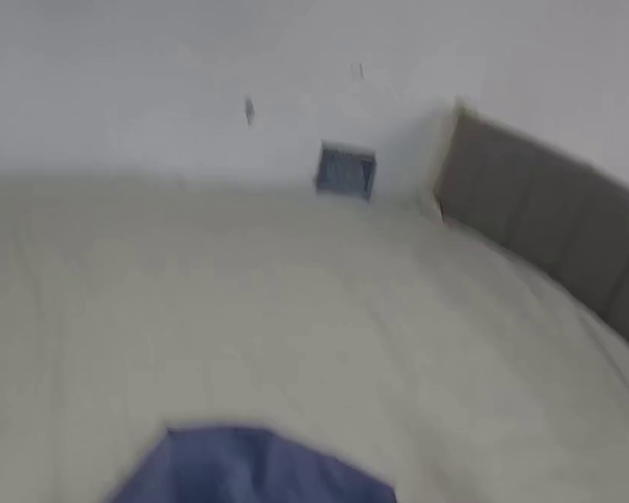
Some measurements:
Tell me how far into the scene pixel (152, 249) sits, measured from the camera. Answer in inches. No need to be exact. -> 25in
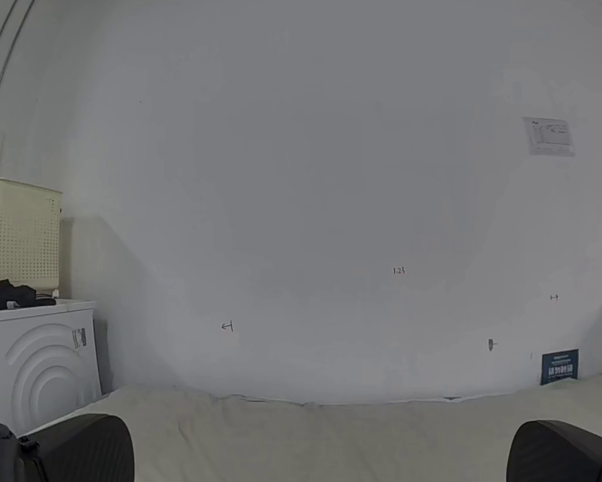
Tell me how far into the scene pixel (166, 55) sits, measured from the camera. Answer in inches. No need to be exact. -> 56in
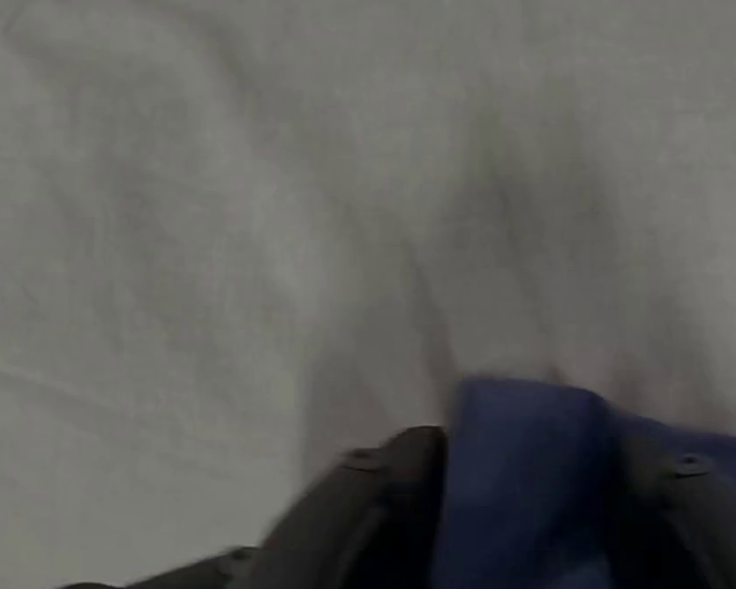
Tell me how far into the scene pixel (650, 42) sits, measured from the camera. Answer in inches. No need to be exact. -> 5in
